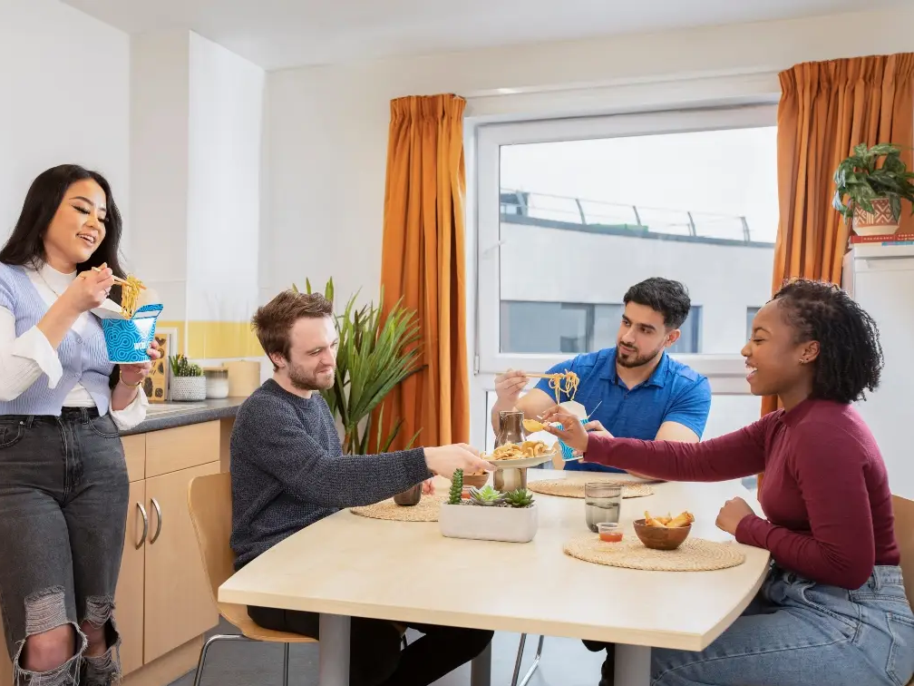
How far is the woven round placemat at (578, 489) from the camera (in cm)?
269.4
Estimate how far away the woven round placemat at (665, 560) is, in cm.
191.8
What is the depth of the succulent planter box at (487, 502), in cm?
207.4
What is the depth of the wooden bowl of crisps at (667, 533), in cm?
195.3
